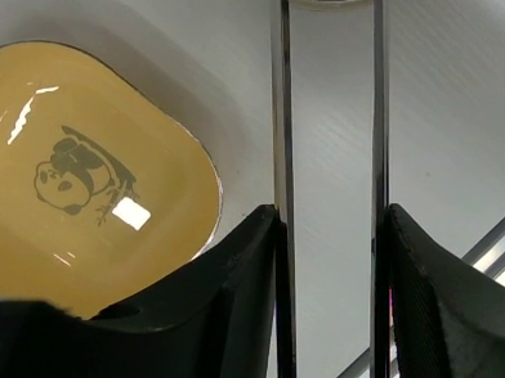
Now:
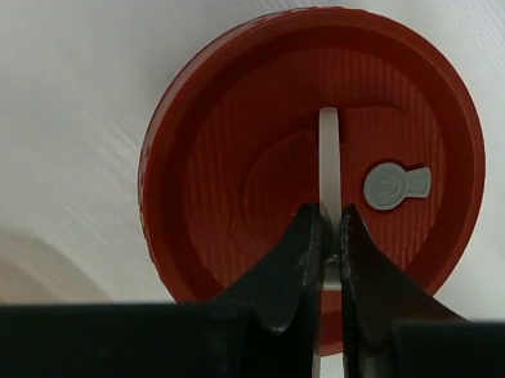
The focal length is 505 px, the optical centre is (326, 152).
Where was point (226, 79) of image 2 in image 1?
out of view
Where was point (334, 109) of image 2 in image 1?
out of view
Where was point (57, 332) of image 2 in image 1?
on the gripper
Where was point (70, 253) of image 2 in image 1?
[149, 15]
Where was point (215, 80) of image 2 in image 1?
out of view
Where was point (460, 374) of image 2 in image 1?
on the gripper
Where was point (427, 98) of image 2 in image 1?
out of view
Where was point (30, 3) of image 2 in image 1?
out of view
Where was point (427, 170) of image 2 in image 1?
out of view
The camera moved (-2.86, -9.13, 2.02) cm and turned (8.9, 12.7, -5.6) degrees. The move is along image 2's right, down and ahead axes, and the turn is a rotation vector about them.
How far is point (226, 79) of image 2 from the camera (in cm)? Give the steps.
In image 1: out of view, so can't triangulate
Depth ≈ 13.9 cm
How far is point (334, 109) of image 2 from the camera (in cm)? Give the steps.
In image 1: out of view, so can't triangulate
Depth ≈ 15.1 cm
